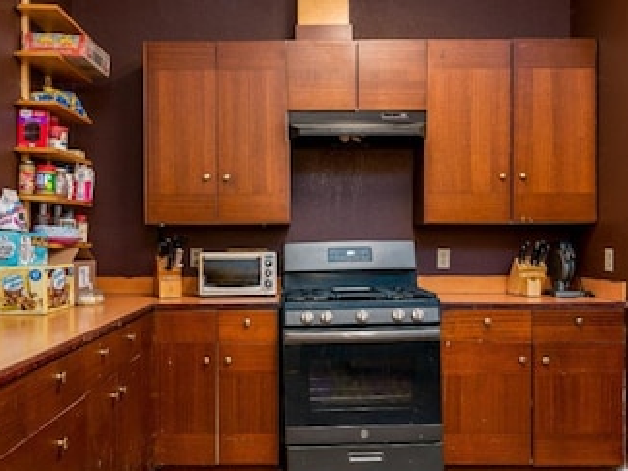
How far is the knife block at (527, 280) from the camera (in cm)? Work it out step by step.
Edges: (506, 280), (547, 280)
Actual size ≈ 23.1 cm
Size in the image = 547 - 506 = 41 px
Focal length ≈ 620 px
Distance = focal length × actual size / size in the image = 620 × 23.1 / 41 = 349.3 cm
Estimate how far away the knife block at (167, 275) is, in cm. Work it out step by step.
Edges: (166, 256), (167, 299)
Actual size ≈ 23.3 cm
Size in the image = √((167 - 166)² + (299 - 256)²) = 43 px
Distance = focal length × actual size / size in the image = 620 × 23.3 / 43 = 336.0 cm
